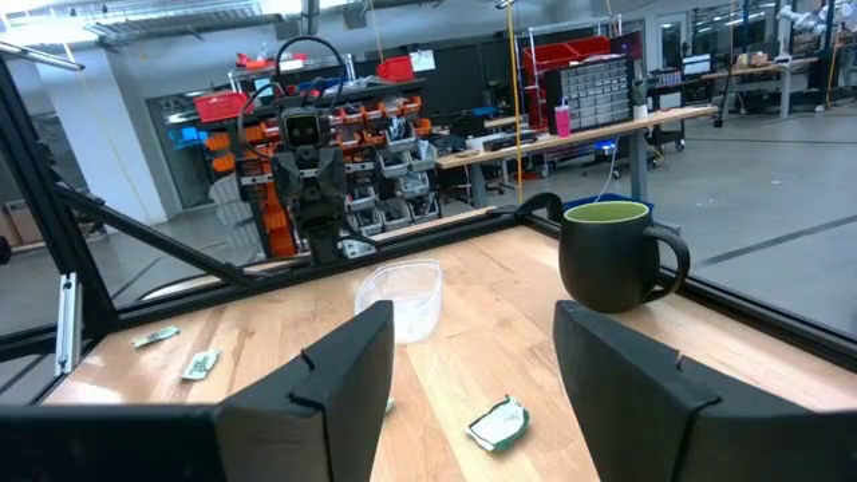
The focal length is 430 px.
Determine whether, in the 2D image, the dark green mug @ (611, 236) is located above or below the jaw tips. Above
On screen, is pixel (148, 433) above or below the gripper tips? Below
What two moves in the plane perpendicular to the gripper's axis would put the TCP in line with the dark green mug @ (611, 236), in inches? Right: 6.5 inches, then down: 3.4 inches
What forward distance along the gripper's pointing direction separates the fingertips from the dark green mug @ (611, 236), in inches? 12.0 inches
